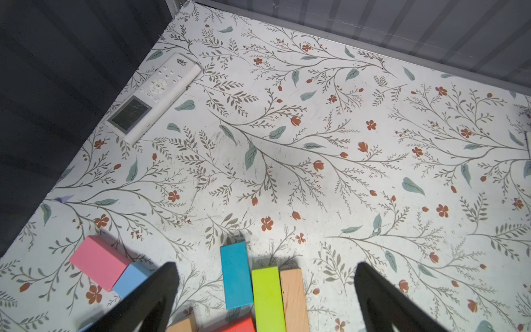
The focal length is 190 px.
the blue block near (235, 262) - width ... 1.2 inches.
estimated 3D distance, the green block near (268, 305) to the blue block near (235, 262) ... 2.1 inches.
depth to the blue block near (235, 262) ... 8.3 inches.
